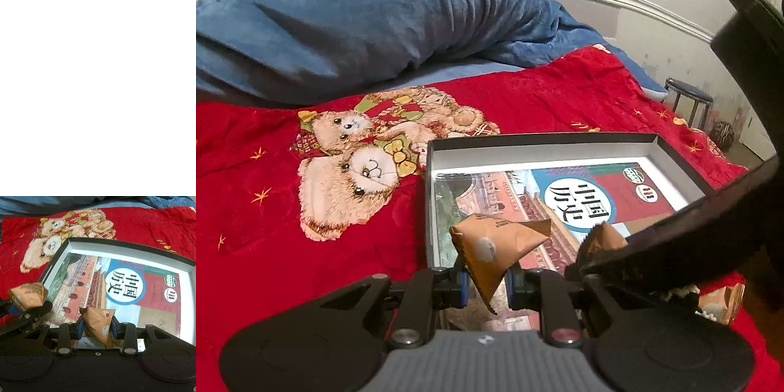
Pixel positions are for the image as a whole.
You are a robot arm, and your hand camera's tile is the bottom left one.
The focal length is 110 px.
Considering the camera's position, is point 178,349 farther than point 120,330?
No

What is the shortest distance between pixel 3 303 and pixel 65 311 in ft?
0.36

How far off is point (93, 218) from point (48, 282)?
292mm

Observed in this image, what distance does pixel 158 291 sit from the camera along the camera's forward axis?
192 millimetres

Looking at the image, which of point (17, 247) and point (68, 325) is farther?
point (17, 247)

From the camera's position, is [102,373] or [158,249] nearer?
[102,373]

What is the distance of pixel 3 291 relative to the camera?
22.6 cm

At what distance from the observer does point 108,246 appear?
23.2 centimetres

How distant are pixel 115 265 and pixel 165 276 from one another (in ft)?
0.36

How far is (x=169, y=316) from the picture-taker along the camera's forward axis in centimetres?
16.8

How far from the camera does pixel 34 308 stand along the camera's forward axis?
4.99 inches

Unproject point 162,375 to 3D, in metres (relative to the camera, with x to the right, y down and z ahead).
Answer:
(0.029, 0.037, 0.034)

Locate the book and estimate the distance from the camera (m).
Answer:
(155,307), 0.179 m

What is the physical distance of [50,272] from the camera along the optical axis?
21.7cm

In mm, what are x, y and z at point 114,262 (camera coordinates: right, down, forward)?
(35, -66, 230)

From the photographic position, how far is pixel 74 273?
0.23 metres

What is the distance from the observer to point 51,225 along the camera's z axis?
350 mm

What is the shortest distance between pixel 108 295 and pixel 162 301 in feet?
0.34
